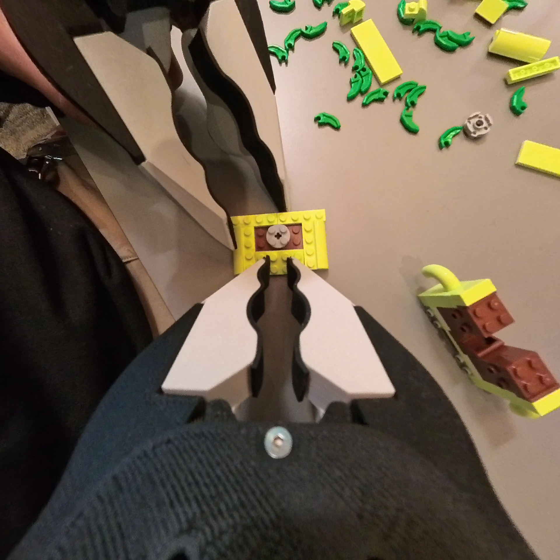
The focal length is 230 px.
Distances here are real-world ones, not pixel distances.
spatial distance the spot at (125, 327) to the spot at (4, 444): 7.2 centimeters
the spot at (106, 513) distance from lens: 4.1 centimeters
depth at the spot at (4, 444): 10.5 centimeters
camera depth of the spot at (125, 327): 16.1 centimeters
camera depth of the spot at (463, 43): 16.5 centimeters
estimated depth of the spot at (247, 243): 15.7 centimeters
range to the spot at (328, 212): 16.4 centimeters
the spot at (79, 272) depth estimate: 15.2 centimeters
